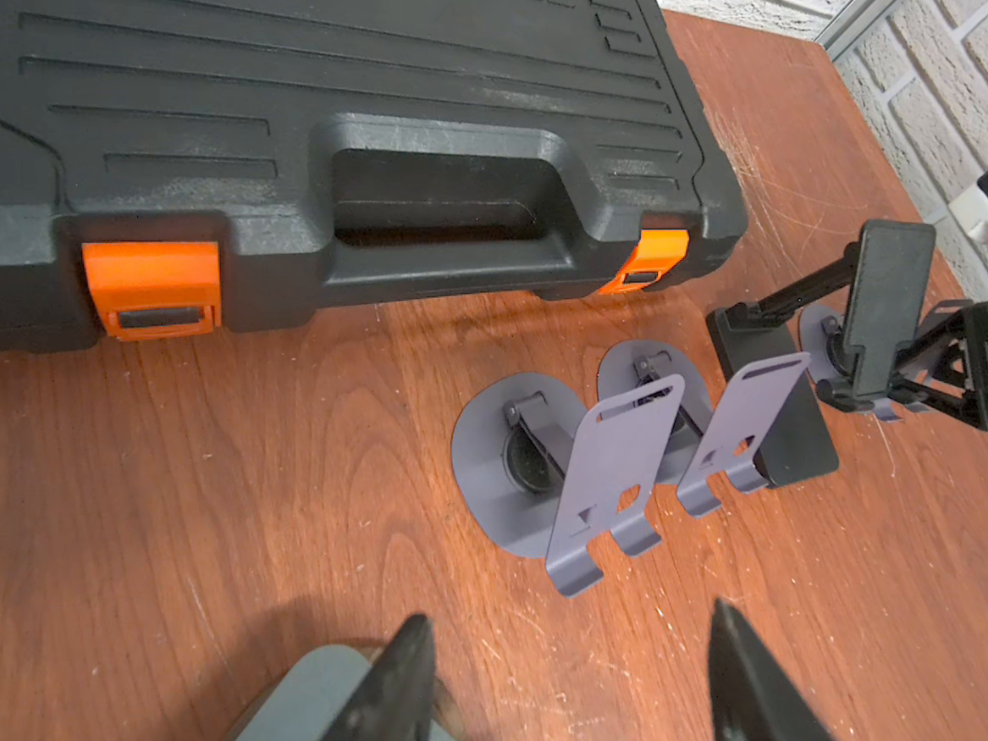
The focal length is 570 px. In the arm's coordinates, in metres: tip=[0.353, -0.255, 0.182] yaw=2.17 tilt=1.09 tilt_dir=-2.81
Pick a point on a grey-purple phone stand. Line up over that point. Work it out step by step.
Grey-purple phone stand: at (542, 476)
Spot straight below the gripper: (380, 659)
Offset right in the picture ≈ 0.065 m
Offset up in the picture ≈ 0.074 m
Picture right, in the arm's axes = (cos(yaw), sin(yaw)) = (cos(2.17), sin(2.17)) = (-0.564, 0.826)
Picture up, in the arm's axes = (-sin(yaw), cos(yaw)) = (-0.826, -0.564)
Move = offset right · picture right + offset up · picture up = 0.065 · (-0.564, 0.826) + 0.074 · (-0.826, -0.564) = (-0.098, 0.012) m
New position = tip + move = (0.353, -0.255) + (-0.098, 0.012) = (0.255, -0.243) m
Distance to move = √((-0.098)² + 0.012²) = 0.099 m
Lined up already (within 0.02 m)? 0.099 ≥ 0.02, so no
